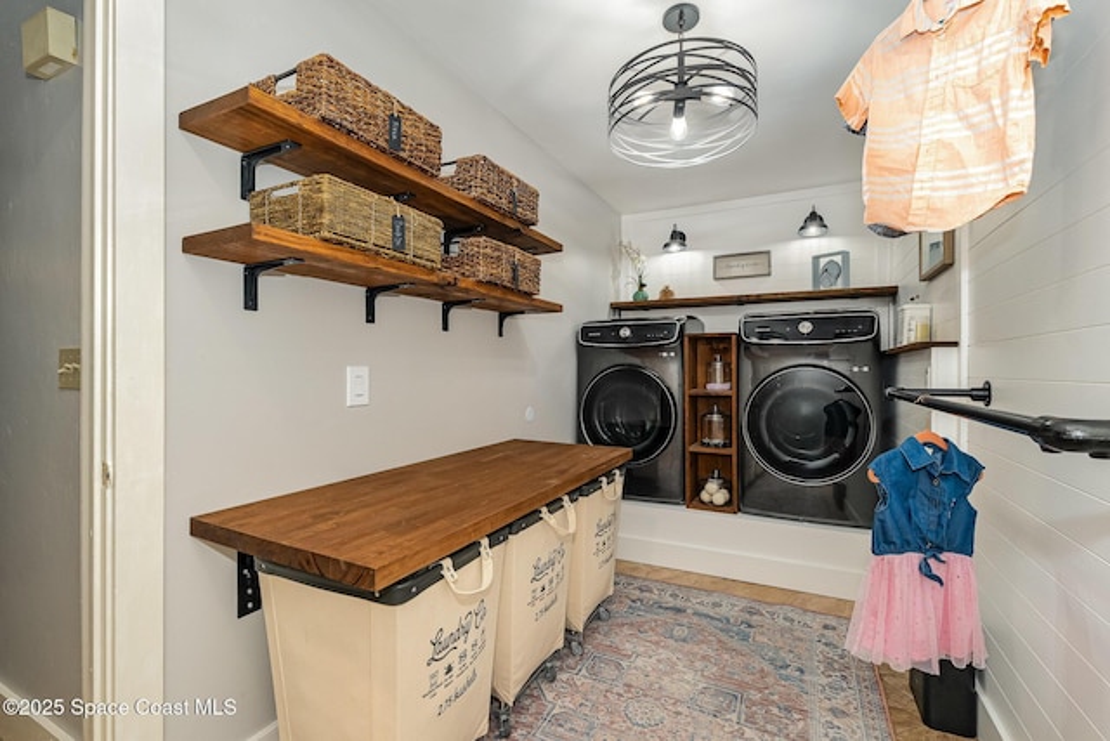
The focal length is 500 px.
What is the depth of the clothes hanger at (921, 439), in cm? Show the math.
Opposite edges: (867, 475), (944, 438)
Physical size ≈ 27.2 cm
Apparent size = sqrt((944 - 867)^2 + (475 - 438)^2) = 85 px
Distance from the camera = focal length * physical size / apparent size = 500 * 27.2 / 85 = 160.0 cm
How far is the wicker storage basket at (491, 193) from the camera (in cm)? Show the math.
Opposite edges: (442, 163), (539, 213)
Physical size ≈ 41.8 cm
Apparent size = sqrt((539 - 442)^2 + (213 - 163)^2) = 109 px
Distance from the camera = focal length * physical size / apparent size = 500 * 41.8 / 109 = 191.7 cm
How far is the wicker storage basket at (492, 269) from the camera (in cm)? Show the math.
Opposite edges: (446, 255), (541, 281)
Physical size ≈ 36.7 cm
Apparent size = sqrt((541 - 446)^2 + (281 - 255)^2) = 98 px
Distance from the camera = focal length * physical size / apparent size = 500 * 36.7 / 98 = 187.2 cm
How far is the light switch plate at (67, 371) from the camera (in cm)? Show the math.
Opposite edges: (70, 347), (69, 390)
Physical size ≈ 11.1 cm
Apparent size = sqrt((70 - 69)^2 + (390 - 347)^2) = 43 px
Distance from the camera = focal length * physical size / apparent size = 500 * 11.1 / 43 = 129.1 cm
